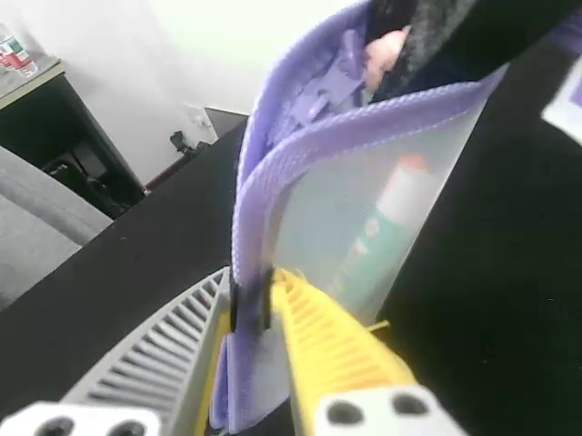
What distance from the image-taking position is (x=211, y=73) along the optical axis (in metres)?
1.475

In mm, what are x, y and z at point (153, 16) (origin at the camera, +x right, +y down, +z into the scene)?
(-452, -695, 1473)

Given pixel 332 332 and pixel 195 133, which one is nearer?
pixel 332 332

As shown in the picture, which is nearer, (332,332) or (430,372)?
(332,332)

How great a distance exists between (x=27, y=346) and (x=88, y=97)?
1481 mm

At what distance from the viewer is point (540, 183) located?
357mm

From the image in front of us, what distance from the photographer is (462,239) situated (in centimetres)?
34.3

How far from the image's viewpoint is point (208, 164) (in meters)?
0.595

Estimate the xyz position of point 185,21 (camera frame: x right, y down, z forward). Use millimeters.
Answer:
(-313, -632, 1372)

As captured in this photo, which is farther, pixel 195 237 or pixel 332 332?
pixel 195 237

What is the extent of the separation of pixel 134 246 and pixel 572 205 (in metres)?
0.446

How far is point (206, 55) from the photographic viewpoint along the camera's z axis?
142.1cm

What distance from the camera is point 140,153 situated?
186.5cm

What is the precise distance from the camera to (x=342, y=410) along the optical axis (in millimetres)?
77

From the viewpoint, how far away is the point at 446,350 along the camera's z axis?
0.277m

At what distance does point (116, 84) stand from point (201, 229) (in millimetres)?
1430

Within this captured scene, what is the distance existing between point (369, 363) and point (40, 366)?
41.6cm
